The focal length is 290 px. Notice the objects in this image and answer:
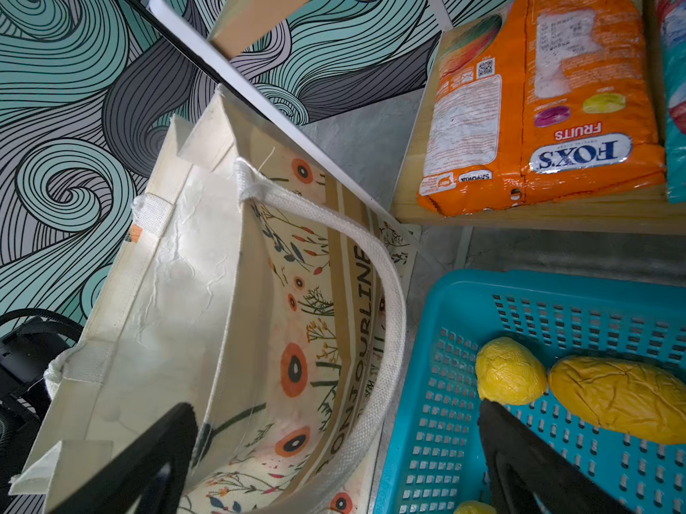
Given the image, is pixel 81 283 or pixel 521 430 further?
pixel 81 283

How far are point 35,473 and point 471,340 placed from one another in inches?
14.39

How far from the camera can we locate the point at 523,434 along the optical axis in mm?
81

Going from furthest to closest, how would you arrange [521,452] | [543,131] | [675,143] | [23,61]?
[23,61] > [543,131] > [675,143] > [521,452]

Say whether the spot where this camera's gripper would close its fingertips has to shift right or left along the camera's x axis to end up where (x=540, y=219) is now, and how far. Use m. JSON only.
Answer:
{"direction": "right", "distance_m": 0.126}

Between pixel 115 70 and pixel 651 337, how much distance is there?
2.834 feet

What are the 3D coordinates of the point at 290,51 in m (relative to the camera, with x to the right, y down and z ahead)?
(-0.109, -0.402, 0.593)

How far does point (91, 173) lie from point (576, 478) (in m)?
0.76

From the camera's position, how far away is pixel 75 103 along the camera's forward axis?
0.53 m

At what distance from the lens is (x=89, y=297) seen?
0.57 meters

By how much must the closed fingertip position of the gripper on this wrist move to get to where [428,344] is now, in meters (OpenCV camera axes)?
(0.078, 0.022, 0.161)

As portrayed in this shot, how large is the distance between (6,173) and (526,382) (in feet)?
2.62

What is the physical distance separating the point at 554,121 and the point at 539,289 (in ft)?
0.36

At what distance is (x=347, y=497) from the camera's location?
1.138 ft

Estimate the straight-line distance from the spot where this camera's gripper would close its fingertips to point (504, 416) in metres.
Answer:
0.05

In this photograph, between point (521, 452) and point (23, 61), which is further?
point (23, 61)

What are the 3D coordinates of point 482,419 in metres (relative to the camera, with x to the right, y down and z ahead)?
(0.046, 0.050, 0.097)

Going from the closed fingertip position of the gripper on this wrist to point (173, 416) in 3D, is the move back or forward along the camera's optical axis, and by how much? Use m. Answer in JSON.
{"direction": "back", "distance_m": 0.018}

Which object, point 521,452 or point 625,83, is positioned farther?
point 625,83

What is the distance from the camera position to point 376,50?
0.53m

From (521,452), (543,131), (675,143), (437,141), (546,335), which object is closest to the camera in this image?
(521,452)

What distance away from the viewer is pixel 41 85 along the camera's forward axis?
49.3 centimetres

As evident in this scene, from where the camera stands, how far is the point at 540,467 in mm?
73

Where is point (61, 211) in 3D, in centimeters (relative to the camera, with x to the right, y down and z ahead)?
(-53.4, -8.1, 52.9)

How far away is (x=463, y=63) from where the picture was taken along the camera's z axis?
221mm

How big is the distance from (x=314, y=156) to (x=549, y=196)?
146 mm

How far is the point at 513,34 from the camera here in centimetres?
19.8
